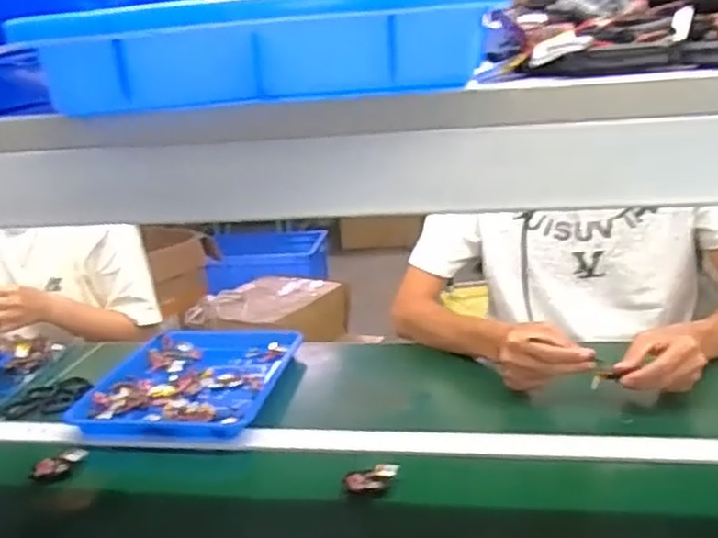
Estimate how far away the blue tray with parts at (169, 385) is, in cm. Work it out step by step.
Edges: (65, 421), (301, 338)
Physical size ≈ 36.0 cm
Size in pixels = √((301 − 65)² + (421 − 338)²) = 250 px
Focal length ≈ 730 px
Distance = focal length × physical size / size in pixels = 730 × 36.0 / 250 = 105.1 cm
